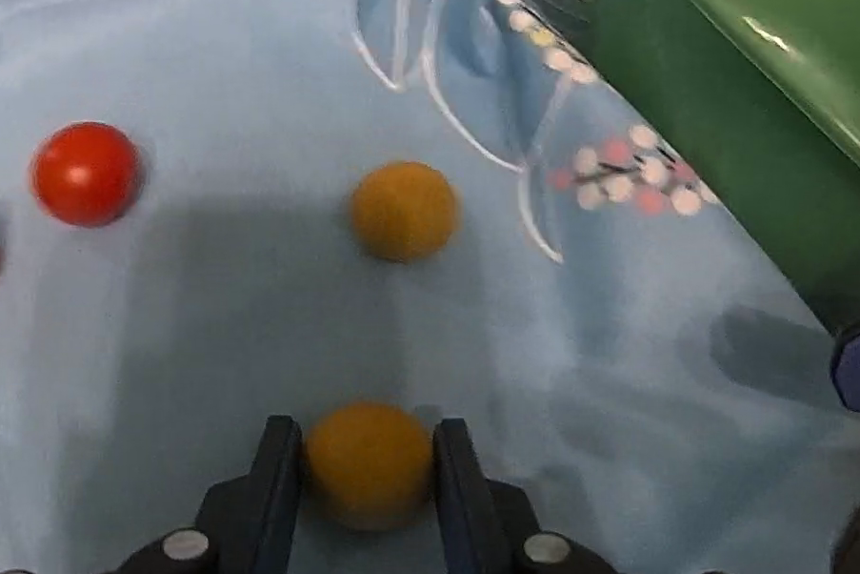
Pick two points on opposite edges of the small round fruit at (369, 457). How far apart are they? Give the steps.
Actual size: about 2.6 cm
Endpoints: (369, 401), (369, 531)
Apparent size = 531 - 401 = 130 px
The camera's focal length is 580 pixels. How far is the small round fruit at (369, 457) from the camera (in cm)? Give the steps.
Depth = focal length * actual size / apparent size = 580 * 2.6 / 130 = 11.6 cm
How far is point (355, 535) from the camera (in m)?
0.119
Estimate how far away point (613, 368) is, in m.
0.139
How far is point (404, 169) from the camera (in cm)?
14.2
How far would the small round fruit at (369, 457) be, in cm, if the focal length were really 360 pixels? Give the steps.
Depth = focal length * actual size / apparent size = 360 * 2.6 / 130 = 7.2 cm
